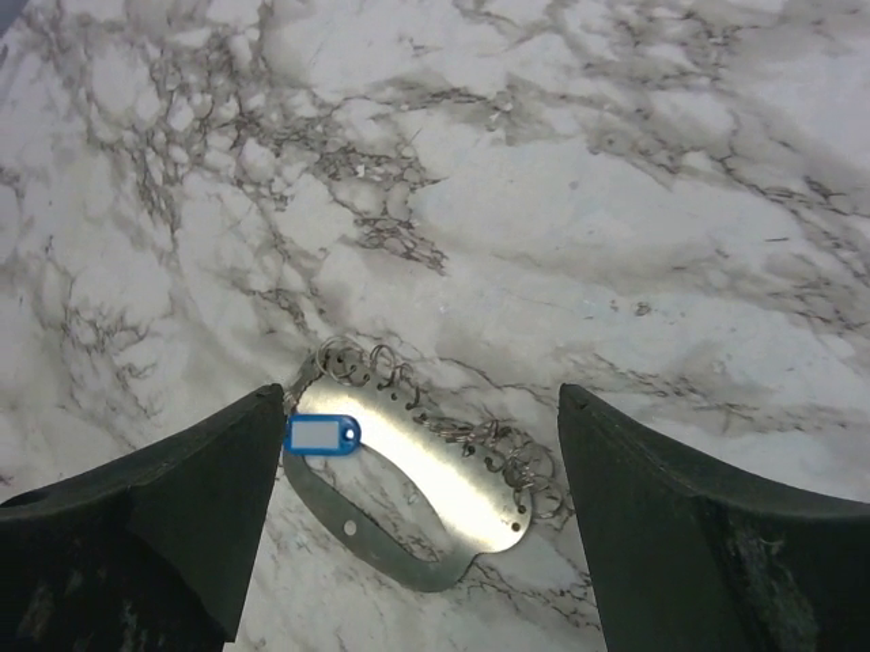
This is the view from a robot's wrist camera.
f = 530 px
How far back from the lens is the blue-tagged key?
Approximately 29 cm.
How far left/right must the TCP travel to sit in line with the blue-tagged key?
Left by 6 cm.
